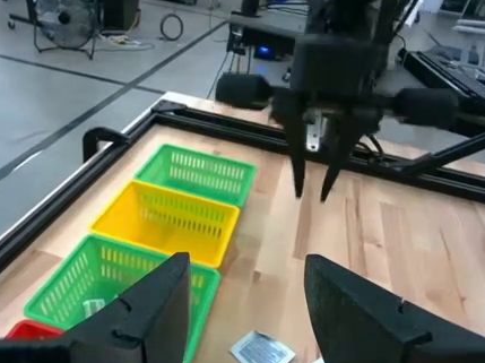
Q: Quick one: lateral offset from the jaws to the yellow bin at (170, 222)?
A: left 76mm
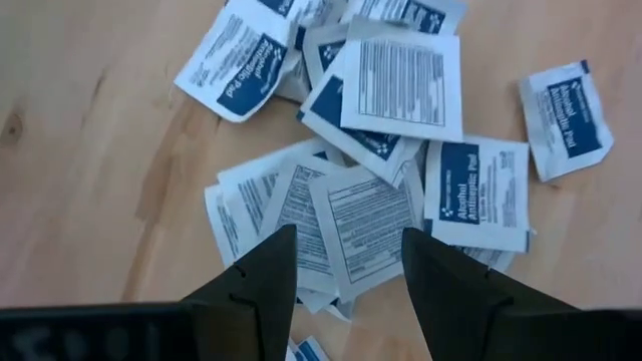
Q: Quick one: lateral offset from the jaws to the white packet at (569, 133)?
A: right 109mm
